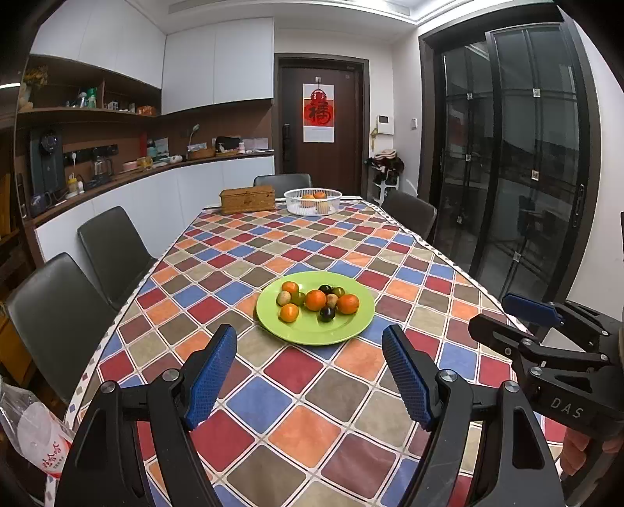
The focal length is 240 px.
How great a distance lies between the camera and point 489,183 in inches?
46.43

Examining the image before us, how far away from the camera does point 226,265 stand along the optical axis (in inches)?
24.49

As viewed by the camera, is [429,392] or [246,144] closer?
[429,392]

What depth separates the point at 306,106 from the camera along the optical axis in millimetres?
2119

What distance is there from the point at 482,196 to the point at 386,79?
164.4 centimetres

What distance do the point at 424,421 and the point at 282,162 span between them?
2.509 m

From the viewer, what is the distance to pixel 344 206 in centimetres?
113.6

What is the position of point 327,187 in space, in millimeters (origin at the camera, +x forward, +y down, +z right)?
(2578, -863, 207)

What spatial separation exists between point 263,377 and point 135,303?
38.0 centimetres

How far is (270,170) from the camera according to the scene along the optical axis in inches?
77.57

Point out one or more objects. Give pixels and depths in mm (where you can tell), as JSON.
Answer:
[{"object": "white basket", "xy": [313, 202], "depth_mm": 945}, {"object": "plastic bag", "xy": [35, 437]}, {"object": "green plate", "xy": [312, 335], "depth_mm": 374}, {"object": "wicker box", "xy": [247, 200], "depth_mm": 1045}]

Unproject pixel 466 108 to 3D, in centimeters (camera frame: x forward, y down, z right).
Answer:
(122.5, -118.0, 118.7)

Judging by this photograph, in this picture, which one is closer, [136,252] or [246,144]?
[136,252]

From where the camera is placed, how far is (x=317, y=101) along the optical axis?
82.80 inches

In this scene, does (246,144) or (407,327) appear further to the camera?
(246,144)

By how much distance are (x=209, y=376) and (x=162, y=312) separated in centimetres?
44.4

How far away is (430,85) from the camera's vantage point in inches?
55.63

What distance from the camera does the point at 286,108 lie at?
6.896 feet
